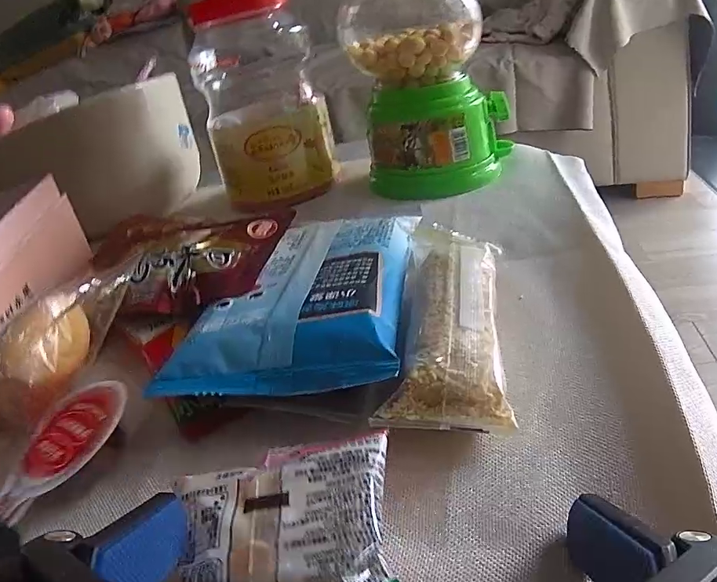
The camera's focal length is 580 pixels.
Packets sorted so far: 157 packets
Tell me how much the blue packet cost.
I can't tell what the blue packet cost from the photo.
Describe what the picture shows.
A gripper reaches over a table with a pale cloth, where snack packets lie in front of a clear jar with a red lid and a green dispenser, with a sofa behind.
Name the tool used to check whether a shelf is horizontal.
A spirit level
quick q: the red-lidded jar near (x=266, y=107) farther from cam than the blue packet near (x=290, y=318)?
yes
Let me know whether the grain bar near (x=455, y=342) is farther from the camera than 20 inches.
no
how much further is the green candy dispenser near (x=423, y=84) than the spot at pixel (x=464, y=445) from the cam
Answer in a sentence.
The difference in camera distance, the green candy dispenser near (x=423, y=84) minus the spot at pixel (x=464, y=445), is 6.2 inches.
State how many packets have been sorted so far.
157 packets
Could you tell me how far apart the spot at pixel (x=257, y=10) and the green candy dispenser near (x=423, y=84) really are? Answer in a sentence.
As the crow flies, the spot at pixel (x=257, y=10) to the green candy dispenser near (x=423, y=84) is 4.5 inches.
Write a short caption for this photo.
Assorted packaged snacks and containers spread over a cloth-covered table.
